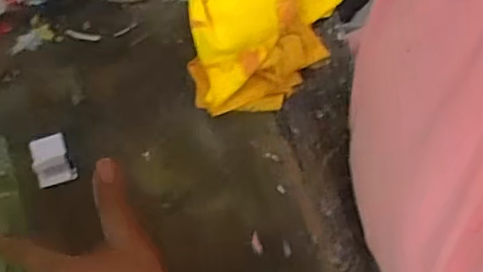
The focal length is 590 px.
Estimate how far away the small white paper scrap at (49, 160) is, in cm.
48.6
